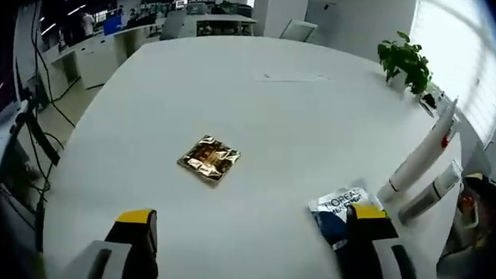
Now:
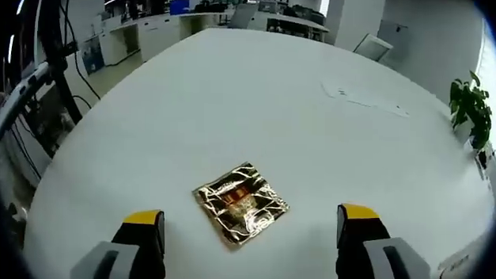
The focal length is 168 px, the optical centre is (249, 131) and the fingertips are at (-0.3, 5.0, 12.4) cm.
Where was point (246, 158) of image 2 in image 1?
[205, 133]
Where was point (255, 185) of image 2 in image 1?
[215, 146]
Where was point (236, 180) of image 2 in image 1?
[203, 146]
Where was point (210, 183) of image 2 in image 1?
[186, 153]
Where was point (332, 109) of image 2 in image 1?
[263, 91]
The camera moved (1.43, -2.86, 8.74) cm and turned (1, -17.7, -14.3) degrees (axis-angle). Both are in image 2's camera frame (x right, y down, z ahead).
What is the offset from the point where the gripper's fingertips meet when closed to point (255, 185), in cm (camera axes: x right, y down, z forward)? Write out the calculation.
Same point in image 1: (215, 146)
Lens distortion: small
Corrected for the turn = (215, 146) rotated by (-1, 17.7, 14.3) degrees = (264, 146)
Shift in y = 146 - 185 = -39 px
Pixels from centre = 146 - 131 = 15 px
Depth = (focal length * move down - pixels from centre * move ahead) / shift = (168 * (-2.86) - 15 * 8.74) / (-39) = (-480.48 - 131.1) / (-39) = -611.58 / (-39) = 15.7 cm
Right of the camera ≈ 0.5 cm
Down from the camera ≈ 5.2 cm
From the fingertips = (right, down, depth) - fingertips = (0.5, 5.2, 15.7) - (-0.3, 5.0, 12.4) = (0.8, 0.2, 3.3) cm
Between the fingers? no
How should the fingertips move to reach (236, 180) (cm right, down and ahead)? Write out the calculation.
Same point in image 1: (203, 146)
Lens distortion: small
Corrected for the turn = (203, 146) rotated by (-1, 17.7, 14.3) degrees = (253, 143)
Shift in y = 143 - 180 = -37 px
Pixels from centre = 143 - 131 = 12 px
Depth = (focal length * move down - pixels from centre * move ahead) / shift = (168 * (-2.86) - 12 * 8.74) / (-37) = (-480.48 - 104.88) / (-37) = -585.36 / (-37) = 15.8 cm
Right of the camera ≈ -1.3 cm
Down from the camera ≈ 4.8 cm
From the fingertips = (right, down, depth) - fingertips = (-1.3, 4.8, 15.8) - (-0.3, 5.0, 12.4) = (-1.0, -0.2, 3.4) cm
Between the fingers? no
